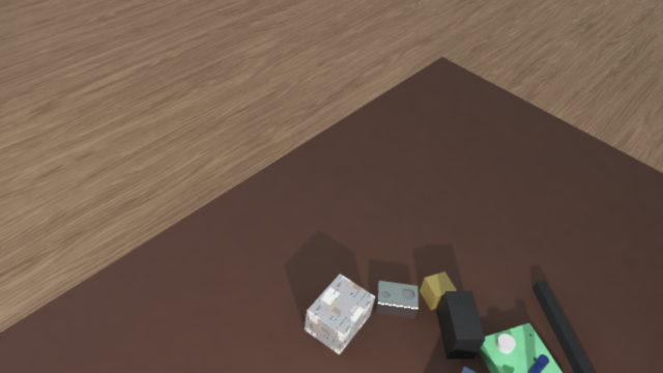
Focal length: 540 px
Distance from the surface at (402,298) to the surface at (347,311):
12 cm
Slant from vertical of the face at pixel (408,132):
90 deg
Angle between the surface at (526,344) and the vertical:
90 deg
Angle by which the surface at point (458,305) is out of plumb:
90 deg
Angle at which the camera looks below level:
45 deg
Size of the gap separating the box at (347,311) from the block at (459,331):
13 cm
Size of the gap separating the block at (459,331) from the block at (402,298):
4 cm
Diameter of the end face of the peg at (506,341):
3 cm
